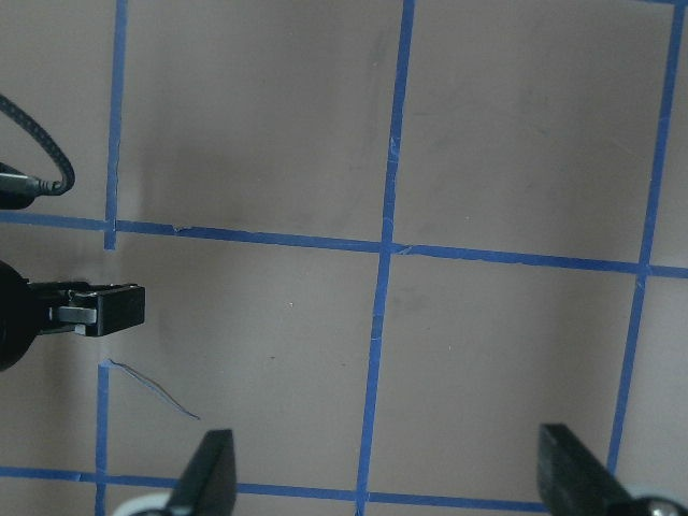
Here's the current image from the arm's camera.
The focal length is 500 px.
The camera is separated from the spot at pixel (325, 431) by 18.5 in.
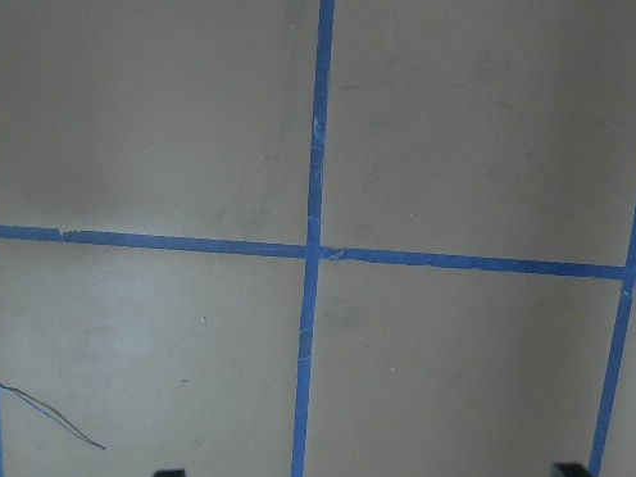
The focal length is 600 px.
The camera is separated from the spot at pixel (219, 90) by 16.9 in.
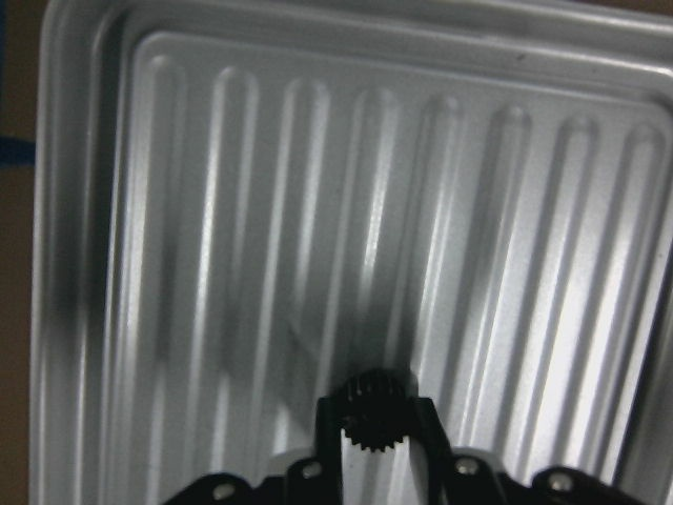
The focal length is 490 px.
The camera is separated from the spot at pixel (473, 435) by 6.3 in.
